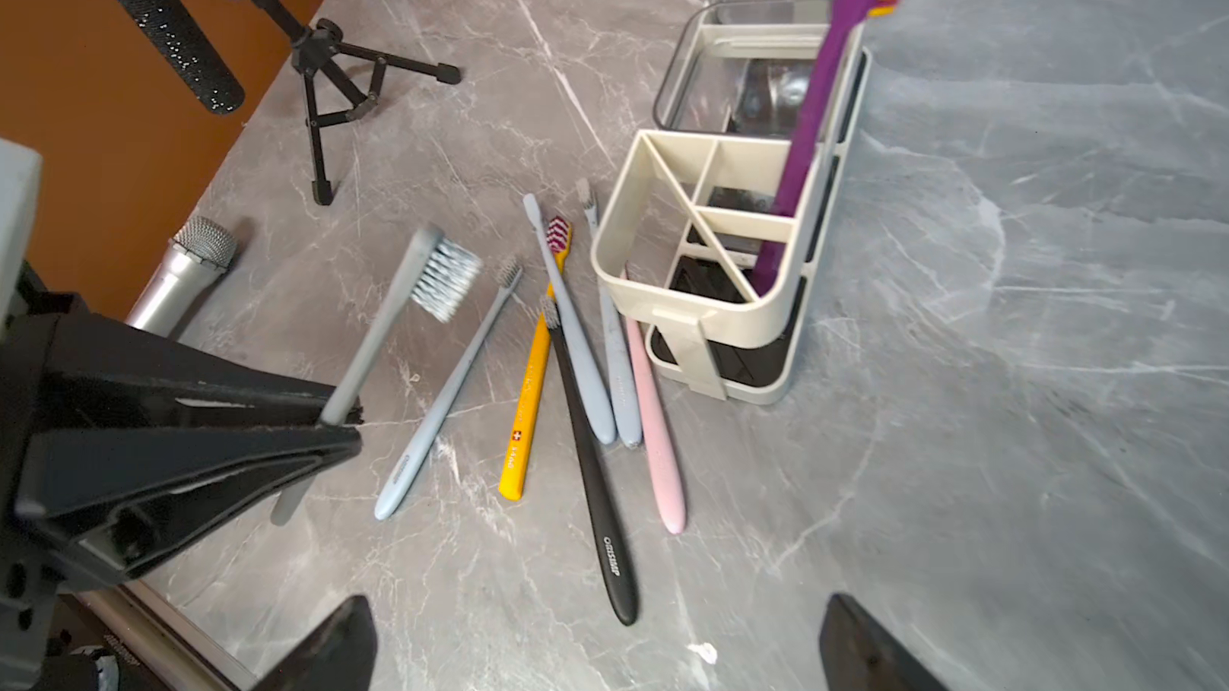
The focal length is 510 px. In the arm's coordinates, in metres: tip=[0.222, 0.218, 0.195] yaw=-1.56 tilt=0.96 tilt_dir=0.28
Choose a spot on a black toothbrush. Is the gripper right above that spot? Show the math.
Black toothbrush: at (615, 565)
Where the gripper would land: (732, 607)
Offset right in the picture ≈ -0.057 m
Offset up in the picture ≈ 0.018 m
Picture right, in the arm's axes = (cos(yaw), sin(yaw)) = (cos(-1.56), sin(-1.56)) = (0.011, -1.000)
Picture up, in the arm's axes = (-sin(yaw), cos(yaw)) = (1.000, 0.011)
Move = offset right · picture right + offset up · picture up = -0.057 · (0.011, -1.000) + 0.018 · (1.000, 0.011) = (0.017, 0.057) m
Goal = tip + move = (0.222, 0.218) + (0.017, 0.057) = (0.239, 0.275) m
Distance to move = √(0.017² + 0.057²) = 0.059 m
Lined up (within 0.02 m)? 0.059 ≥ 0.02, so no
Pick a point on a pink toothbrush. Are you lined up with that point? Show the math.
Pink toothbrush: at (655, 432)
Where the gripper would land: (732, 607)
Offset right in the picture ≈ -0.033 m
Offset up in the picture ≈ 0.081 m
Picture right, in the arm's axes = (cos(yaw), sin(yaw)) = (cos(-1.56), sin(-1.56)) = (0.011, -1.000)
Picture up, in the arm's axes = (-sin(yaw), cos(yaw)) = (1.000, 0.011)
Move = offset right · picture right + offset up · picture up = -0.033 · (0.011, -1.000) + 0.081 · (1.000, 0.011) = (0.081, 0.034) m
Goal = tip + move = (0.222, 0.218) + (0.081, 0.034) = (0.303, 0.252) m
Distance to move = √(0.081² + 0.034²) = 0.088 m
Lined up (within 0.02 m)? 0.088 ≥ 0.02, so no
